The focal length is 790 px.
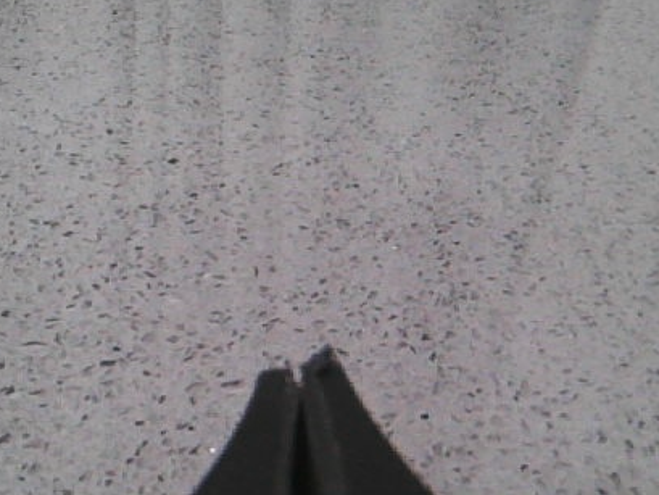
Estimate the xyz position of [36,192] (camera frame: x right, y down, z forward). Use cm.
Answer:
(-8.4, -1.6, 22.4)

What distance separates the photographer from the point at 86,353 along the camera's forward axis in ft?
0.588

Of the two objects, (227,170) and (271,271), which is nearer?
(271,271)

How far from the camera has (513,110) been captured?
0.282 metres

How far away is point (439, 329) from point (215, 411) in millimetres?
59

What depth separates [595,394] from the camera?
18.3 cm

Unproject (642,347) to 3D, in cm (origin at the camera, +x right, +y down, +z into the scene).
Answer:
(7.5, 2.4, 19.5)

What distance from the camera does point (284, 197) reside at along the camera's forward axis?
23.2 cm

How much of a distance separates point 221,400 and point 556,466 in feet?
0.234

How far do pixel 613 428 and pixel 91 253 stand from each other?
0.435 feet

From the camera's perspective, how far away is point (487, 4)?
1.174ft

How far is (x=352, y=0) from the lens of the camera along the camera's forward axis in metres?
0.351

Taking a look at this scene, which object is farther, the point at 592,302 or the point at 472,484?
the point at 592,302

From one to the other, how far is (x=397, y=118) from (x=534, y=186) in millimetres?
54

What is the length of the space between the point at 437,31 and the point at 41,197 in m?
0.184

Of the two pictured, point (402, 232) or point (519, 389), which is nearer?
point (519, 389)

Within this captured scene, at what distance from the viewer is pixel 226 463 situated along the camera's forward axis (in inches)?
3.42

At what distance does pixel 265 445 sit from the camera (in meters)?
0.090

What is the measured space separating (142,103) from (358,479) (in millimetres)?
209

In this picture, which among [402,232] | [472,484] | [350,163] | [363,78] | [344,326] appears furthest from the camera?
[363,78]

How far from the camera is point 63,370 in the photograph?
17.5cm

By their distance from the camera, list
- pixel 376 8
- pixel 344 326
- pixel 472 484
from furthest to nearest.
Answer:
pixel 376 8, pixel 344 326, pixel 472 484

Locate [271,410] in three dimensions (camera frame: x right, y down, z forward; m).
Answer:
(-0.007, 0.020, 0.098)
